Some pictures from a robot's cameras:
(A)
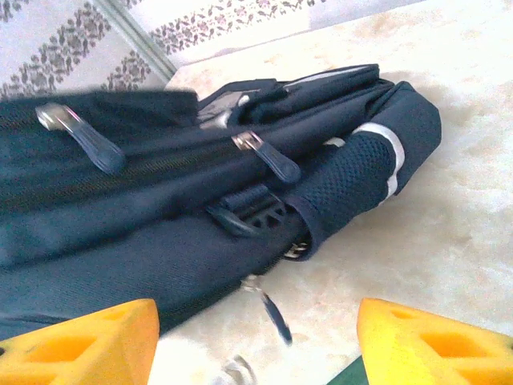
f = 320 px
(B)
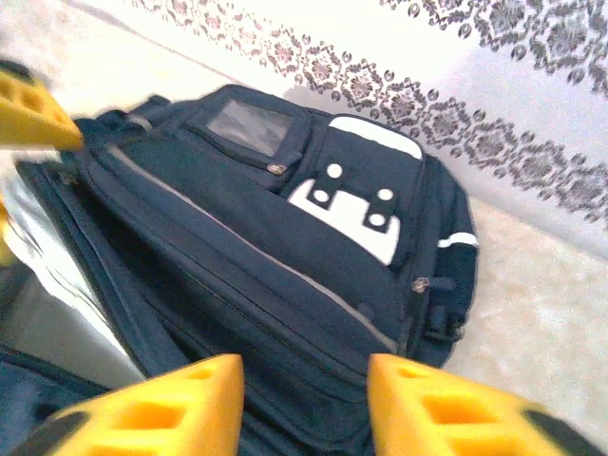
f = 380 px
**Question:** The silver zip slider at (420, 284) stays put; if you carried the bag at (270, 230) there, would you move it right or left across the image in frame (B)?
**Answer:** right

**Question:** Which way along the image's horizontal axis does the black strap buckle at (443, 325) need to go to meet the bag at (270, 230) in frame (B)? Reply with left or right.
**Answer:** left

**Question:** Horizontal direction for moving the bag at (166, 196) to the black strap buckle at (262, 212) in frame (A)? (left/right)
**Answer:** right

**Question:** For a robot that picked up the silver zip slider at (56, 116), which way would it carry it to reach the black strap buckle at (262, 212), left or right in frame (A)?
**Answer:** right

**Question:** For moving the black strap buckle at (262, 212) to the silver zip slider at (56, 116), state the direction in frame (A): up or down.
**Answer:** up

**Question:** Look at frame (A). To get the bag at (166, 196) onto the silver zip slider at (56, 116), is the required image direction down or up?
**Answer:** up

